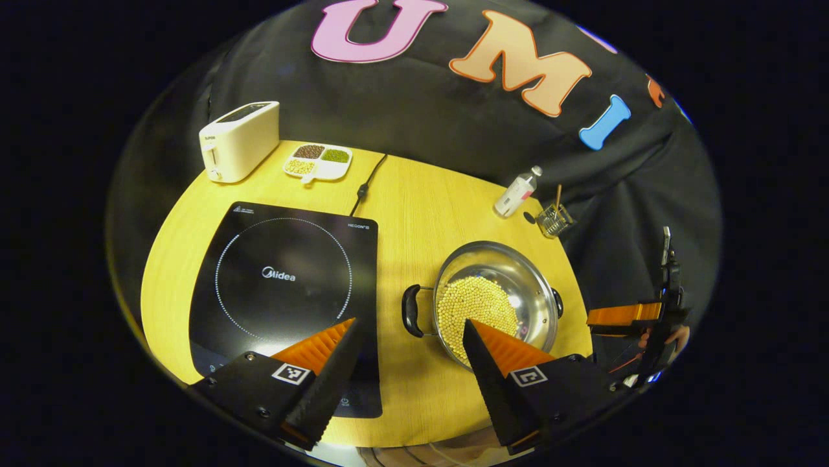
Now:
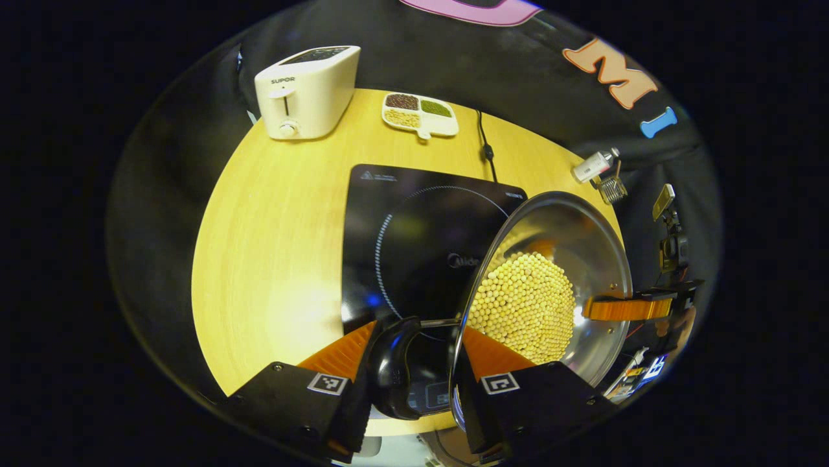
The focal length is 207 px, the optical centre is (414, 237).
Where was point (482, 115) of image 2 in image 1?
[388, 159]
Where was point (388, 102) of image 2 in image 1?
[296, 153]
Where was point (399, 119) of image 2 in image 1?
[297, 167]
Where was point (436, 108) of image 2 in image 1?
[337, 156]
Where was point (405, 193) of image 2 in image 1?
[253, 222]
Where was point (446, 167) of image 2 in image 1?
[316, 206]
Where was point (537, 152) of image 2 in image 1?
[446, 189]
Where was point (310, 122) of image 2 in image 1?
[229, 170]
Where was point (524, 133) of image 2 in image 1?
[436, 173]
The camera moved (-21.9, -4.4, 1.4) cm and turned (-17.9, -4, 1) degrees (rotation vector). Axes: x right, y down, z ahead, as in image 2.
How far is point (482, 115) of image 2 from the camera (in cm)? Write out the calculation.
In image 1: (388, 159)
Lens distortion: too large to triangulate
Estimated depth ≈ 43.0 cm
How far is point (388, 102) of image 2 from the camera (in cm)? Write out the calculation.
In image 1: (296, 153)
Lens distortion: too large to triangulate
Estimated depth ≈ 33.0 cm
